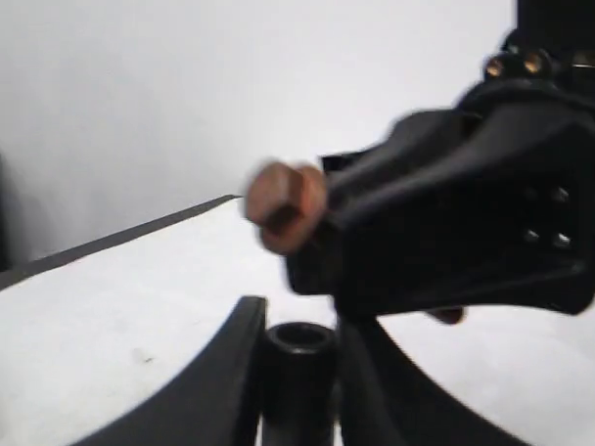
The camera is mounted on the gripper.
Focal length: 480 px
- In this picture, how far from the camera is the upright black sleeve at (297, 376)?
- 10.1cm
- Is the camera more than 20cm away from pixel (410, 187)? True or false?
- false
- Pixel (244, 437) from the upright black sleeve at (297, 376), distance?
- 1.8cm
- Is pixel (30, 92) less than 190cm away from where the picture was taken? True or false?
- true
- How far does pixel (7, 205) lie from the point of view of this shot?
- 82.2cm
